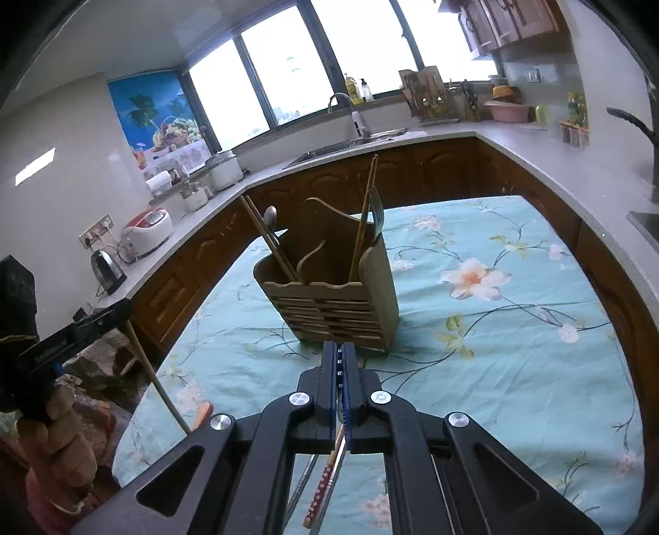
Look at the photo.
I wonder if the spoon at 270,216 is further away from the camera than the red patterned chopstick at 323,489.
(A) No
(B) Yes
(B) Yes
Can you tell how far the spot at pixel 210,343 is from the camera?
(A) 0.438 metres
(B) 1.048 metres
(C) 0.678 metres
(A) 0.438 metres
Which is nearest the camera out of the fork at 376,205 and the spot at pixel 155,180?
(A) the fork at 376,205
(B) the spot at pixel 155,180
(A) the fork at 376,205
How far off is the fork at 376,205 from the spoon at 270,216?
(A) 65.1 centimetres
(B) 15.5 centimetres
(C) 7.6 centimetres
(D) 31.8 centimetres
(B) 15.5 centimetres
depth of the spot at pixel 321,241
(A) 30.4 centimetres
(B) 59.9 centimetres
(A) 30.4 centimetres
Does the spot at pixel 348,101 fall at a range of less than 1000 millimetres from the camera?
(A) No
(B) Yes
(A) No
